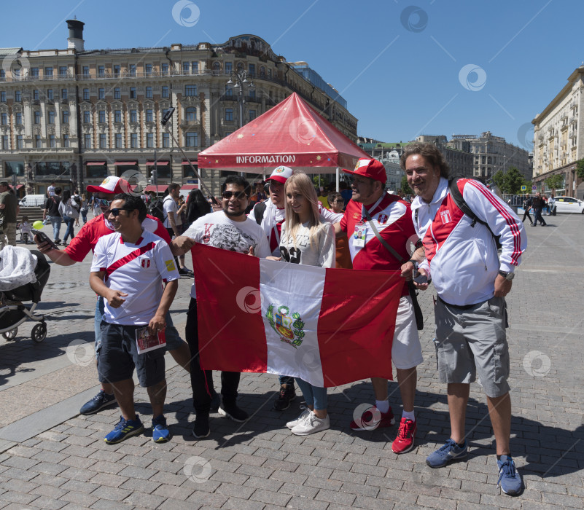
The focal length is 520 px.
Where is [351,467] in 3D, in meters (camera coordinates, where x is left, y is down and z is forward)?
(-0.38, 1.35, 3.30)

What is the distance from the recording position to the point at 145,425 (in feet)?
13.0

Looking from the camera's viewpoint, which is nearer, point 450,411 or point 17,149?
point 450,411

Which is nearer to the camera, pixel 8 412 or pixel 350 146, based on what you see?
pixel 8 412

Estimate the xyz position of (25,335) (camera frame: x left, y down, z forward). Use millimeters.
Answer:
(3304, 998, 6414)

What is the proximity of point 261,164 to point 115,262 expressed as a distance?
556 cm

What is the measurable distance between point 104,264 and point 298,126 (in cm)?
634

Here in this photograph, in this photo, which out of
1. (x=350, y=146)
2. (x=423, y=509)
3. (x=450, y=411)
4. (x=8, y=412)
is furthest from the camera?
(x=350, y=146)

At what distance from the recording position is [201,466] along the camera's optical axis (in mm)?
3334

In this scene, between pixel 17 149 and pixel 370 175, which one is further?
pixel 17 149

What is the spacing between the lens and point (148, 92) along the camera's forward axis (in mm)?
64500

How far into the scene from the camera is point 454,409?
3369 millimetres

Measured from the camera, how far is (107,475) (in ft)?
10.5

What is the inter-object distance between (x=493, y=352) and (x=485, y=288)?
379mm

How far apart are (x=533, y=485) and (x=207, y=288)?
246 centimetres

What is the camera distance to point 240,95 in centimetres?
2620

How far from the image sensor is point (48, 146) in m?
66.9

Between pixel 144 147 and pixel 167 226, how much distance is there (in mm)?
57737

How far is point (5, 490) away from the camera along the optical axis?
3.03m

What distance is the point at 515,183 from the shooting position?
257 feet

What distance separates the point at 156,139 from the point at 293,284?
65.8 m

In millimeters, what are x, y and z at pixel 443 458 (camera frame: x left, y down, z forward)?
(-963, 1294, 3289)

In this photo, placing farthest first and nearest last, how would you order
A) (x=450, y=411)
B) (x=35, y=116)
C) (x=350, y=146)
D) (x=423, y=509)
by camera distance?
(x=35, y=116) → (x=350, y=146) → (x=450, y=411) → (x=423, y=509)
